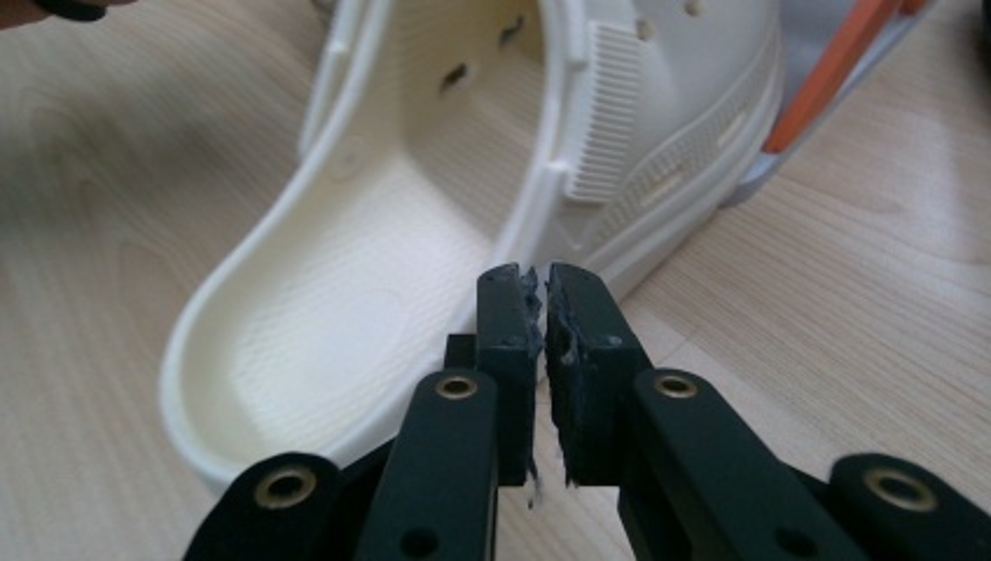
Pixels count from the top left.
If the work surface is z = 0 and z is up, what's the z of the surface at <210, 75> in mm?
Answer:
0
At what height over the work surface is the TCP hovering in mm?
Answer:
64
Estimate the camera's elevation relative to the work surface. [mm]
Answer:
164
